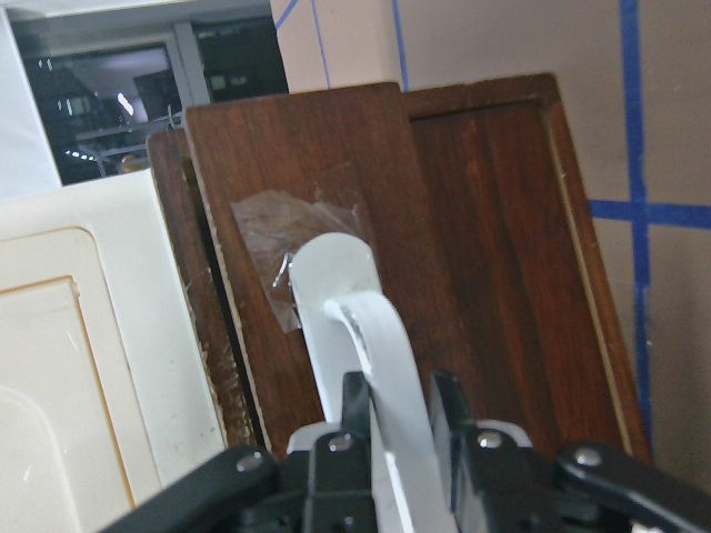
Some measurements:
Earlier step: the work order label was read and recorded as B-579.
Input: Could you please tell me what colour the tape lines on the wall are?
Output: Blue.
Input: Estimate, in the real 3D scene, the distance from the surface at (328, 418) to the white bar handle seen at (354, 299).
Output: Looks like 4.2 cm.
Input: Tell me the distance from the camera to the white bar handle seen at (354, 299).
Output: It's 15.6 cm away.
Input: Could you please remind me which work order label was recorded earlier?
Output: The work order label was recorded as B-579.
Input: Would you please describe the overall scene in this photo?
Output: A black gripper is positioned at a curved handle in front of a panelled door or board. A pale panelled surface is on the left with a dark window behind it, and the wall on the right is marked with lines of tape.
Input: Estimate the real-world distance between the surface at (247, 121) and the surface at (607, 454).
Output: My estimate is 16.2 cm.
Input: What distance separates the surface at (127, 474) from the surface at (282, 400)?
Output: I'd say 8.1 cm.
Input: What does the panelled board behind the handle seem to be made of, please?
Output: Wood, or a wood-look material.
